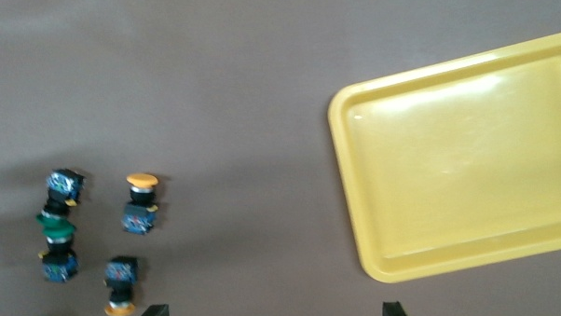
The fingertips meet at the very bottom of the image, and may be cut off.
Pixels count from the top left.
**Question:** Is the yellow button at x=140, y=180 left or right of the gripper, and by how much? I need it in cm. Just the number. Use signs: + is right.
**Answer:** -20.0

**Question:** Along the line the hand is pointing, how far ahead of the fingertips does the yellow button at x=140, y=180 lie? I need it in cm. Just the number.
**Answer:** 32.2

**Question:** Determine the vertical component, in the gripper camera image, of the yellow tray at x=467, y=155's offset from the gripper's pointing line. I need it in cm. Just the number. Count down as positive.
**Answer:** -5.3

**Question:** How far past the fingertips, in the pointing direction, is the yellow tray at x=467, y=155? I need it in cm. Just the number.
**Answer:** 31.8

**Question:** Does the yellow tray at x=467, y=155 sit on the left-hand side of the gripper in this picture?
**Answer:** no

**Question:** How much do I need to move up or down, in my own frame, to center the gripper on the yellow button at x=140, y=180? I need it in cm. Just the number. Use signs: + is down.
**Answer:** -1.9

